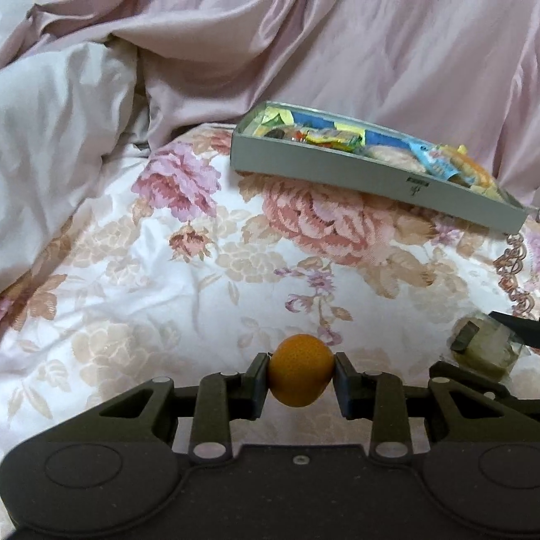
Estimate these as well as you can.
gripper aperture needed for the small orange fruit?
Answer:
about 3.3 centimeters
Estimate the real-world distance between the grey box at (x=372, y=175) and the flowered bedspread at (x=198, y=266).
Answer:
about 18.0 centimeters
please estimate depth for the small orange fruit
Answer:
about 13.1 centimeters
